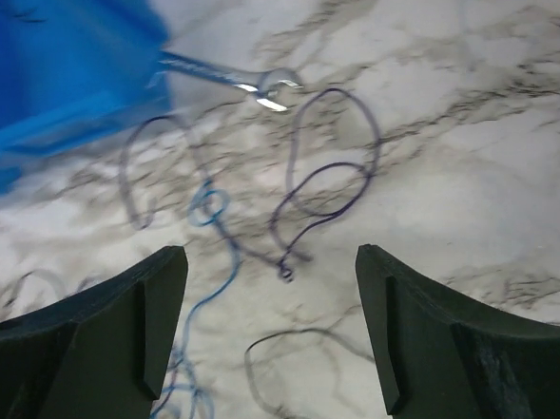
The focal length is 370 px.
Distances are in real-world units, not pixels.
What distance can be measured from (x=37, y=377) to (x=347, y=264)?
0.665 ft

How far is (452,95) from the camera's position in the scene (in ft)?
0.74

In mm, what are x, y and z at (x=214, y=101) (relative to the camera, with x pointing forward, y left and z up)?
(266, 47, 77)

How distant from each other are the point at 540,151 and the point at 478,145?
0.03 metres

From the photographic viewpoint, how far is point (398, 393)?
0.10m

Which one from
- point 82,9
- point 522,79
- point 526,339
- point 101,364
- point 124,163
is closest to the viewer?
point 526,339

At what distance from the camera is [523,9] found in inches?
8.33

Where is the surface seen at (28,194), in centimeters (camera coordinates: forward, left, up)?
(31.4, 21.1, 1.3)

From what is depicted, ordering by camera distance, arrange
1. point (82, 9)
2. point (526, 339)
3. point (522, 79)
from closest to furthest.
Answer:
point (526, 339) → point (82, 9) → point (522, 79)

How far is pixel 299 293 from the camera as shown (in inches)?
10.10

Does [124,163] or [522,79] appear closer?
[522,79]

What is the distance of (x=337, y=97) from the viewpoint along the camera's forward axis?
24.3cm

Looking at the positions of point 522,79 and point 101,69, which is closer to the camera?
point 101,69

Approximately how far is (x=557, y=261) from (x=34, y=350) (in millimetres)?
254

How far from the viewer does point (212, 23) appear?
0.26 m

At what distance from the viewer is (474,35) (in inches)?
8.63

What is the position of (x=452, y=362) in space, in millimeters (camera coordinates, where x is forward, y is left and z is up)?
(68, -32, -28)

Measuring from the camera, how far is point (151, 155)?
281mm

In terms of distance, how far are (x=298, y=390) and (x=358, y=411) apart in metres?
0.04

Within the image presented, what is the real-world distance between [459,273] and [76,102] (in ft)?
0.84

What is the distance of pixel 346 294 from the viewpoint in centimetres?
24.8

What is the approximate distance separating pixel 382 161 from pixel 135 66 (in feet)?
0.53
